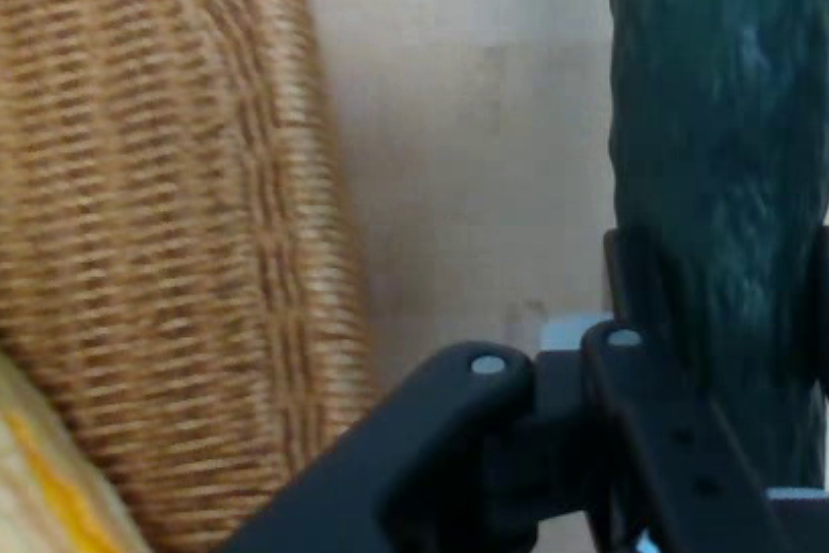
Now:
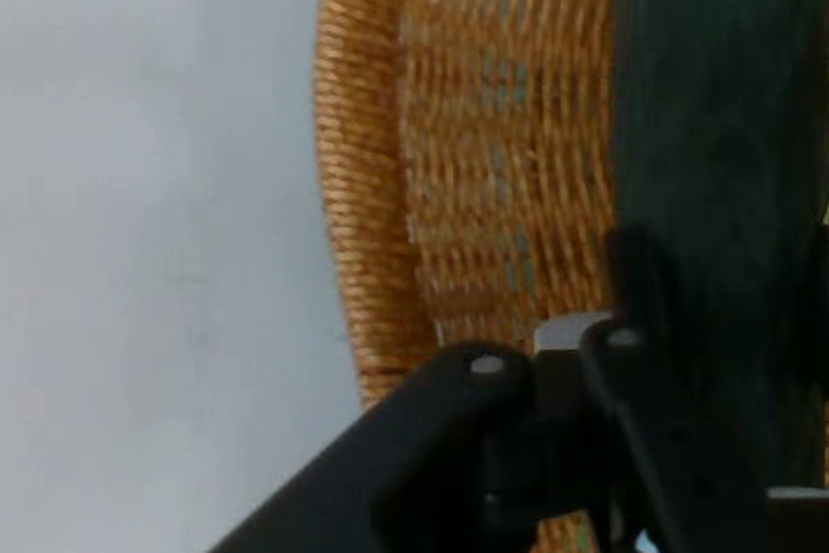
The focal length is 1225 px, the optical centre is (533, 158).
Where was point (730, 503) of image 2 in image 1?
on the gripper
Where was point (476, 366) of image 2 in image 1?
on the gripper
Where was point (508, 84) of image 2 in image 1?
out of view
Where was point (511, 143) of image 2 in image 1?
out of view
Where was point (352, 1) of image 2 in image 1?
out of view
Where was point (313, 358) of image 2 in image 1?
out of view
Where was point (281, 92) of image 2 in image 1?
out of view
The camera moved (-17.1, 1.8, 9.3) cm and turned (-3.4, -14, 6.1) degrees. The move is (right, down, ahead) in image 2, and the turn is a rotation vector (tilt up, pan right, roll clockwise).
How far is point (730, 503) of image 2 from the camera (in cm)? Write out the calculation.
Match in image 1: it moves with the camera, so can't triangulate
Depth ≈ 10.7 cm
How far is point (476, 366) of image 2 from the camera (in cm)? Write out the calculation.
Match in image 1: it moves with the camera, so can't triangulate
Depth ≈ 14.5 cm
